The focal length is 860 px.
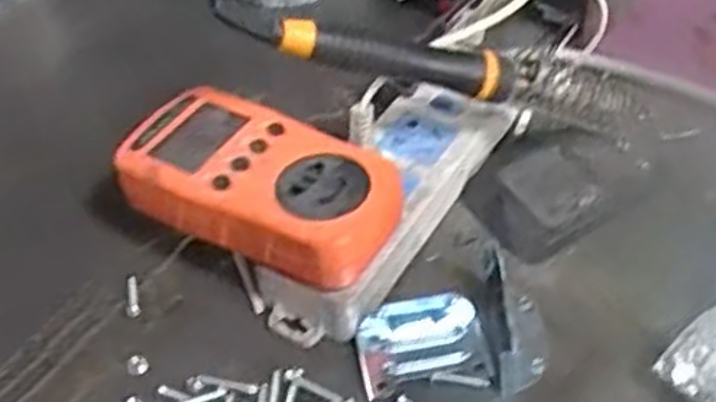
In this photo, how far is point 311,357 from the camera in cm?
40.2

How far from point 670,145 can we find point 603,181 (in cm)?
6.1

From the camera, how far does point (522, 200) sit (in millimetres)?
455

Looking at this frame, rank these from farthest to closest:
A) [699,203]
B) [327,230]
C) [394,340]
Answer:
[699,203] > [394,340] > [327,230]

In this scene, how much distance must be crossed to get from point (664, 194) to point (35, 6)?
0.461 m

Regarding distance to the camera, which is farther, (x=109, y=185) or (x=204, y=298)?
(x=109, y=185)

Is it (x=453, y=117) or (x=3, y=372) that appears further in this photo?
(x=453, y=117)

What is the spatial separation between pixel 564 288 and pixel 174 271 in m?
0.197

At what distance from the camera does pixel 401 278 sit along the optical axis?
0.438 m

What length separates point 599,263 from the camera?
43.4 centimetres

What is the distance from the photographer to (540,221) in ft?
1.468

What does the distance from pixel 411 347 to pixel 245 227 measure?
9.5 cm

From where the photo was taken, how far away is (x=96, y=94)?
23.09 inches

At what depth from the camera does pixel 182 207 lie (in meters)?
0.398

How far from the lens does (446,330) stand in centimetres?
40.6

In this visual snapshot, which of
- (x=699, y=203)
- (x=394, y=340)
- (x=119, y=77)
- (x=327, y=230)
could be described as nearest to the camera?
(x=327, y=230)

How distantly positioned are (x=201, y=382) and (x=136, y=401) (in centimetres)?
2.9

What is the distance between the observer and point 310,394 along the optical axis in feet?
1.272

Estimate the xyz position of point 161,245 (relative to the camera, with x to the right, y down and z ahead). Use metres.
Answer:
(-0.102, 0.023, 0.461)

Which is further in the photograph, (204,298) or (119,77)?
(119,77)

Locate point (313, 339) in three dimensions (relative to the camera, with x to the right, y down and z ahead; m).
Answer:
(-0.020, 0.064, 0.408)

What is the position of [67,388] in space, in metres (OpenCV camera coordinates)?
(-0.131, 0.084, 0.405)
